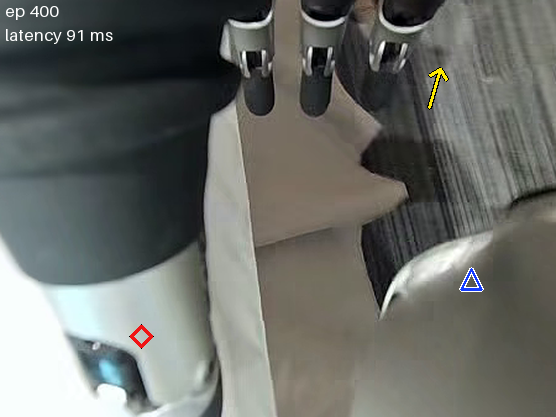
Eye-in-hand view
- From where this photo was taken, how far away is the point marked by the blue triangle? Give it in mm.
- Around 148 mm
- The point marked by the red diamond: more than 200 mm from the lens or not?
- Nope
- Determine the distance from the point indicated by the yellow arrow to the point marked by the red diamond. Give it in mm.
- Around 822 mm
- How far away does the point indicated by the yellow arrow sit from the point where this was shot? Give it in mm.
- Around 748 mm
